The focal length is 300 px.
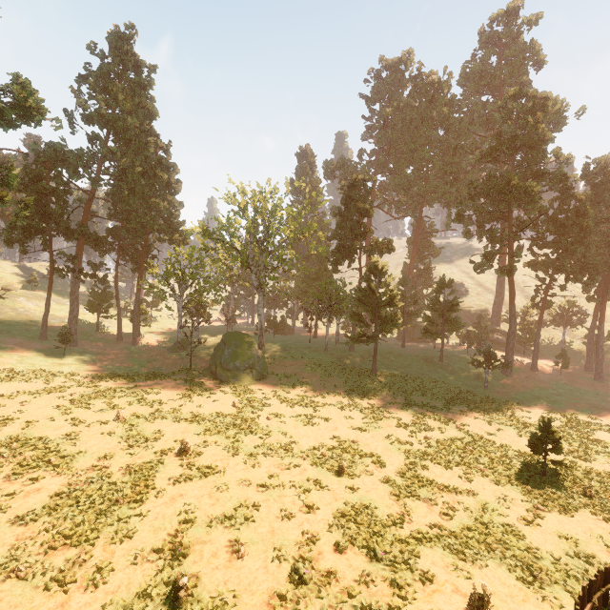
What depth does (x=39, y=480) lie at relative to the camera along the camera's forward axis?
13906mm

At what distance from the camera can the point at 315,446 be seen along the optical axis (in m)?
20.5

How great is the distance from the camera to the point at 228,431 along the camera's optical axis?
68.0 ft

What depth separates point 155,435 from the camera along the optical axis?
19.2m

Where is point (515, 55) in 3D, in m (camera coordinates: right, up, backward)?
(36.03, 42.72, -52.28)

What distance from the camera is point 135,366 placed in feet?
120

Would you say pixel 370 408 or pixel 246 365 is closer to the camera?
pixel 370 408

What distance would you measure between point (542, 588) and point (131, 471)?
57.8 ft

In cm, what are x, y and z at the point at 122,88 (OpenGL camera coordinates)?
(-2439, 2897, -4075)

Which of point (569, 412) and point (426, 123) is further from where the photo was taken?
point (426, 123)

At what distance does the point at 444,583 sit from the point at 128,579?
33.8ft

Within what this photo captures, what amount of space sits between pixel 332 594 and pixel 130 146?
49.4 m

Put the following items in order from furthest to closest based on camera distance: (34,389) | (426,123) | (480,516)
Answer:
(426,123) > (34,389) > (480,516)

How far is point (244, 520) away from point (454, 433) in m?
17.9

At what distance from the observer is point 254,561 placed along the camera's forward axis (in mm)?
10766

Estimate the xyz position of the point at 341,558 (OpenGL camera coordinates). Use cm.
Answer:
(135, -934, -1126)

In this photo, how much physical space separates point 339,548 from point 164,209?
43272mm

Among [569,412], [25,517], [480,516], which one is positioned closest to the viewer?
[25,517]

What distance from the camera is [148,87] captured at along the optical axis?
138ft

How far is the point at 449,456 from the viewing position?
19859mm

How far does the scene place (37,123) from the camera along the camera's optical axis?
24.3 m

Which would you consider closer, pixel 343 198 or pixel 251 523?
pixel 251 523

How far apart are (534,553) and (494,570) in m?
2.48
